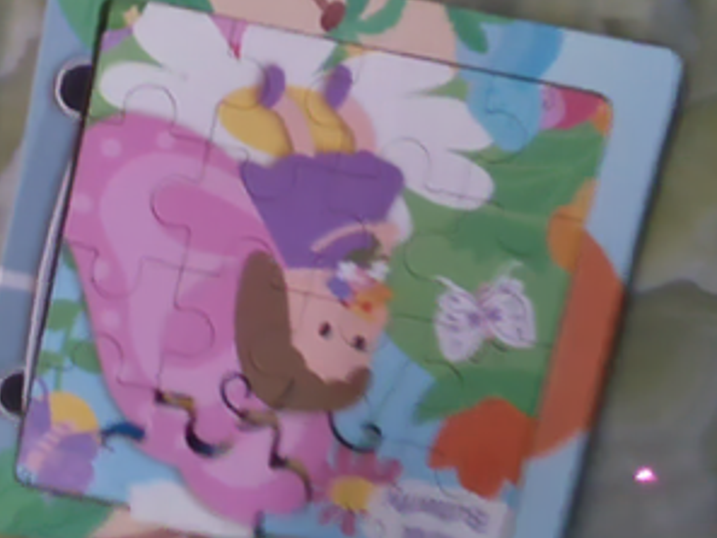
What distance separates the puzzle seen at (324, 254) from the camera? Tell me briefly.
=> It's about 10.4 inches away.
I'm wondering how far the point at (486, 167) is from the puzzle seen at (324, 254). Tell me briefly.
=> approx 1.7 inches
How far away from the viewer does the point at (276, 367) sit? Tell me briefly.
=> That's 10.5 inches.
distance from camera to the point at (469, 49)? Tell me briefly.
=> Close to 10.3 inches.
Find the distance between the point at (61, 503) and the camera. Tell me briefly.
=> 10.4 inches.
